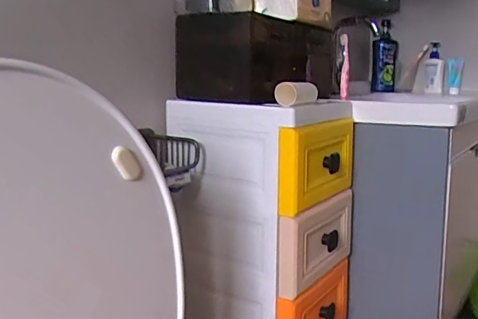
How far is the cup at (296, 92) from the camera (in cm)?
81.6
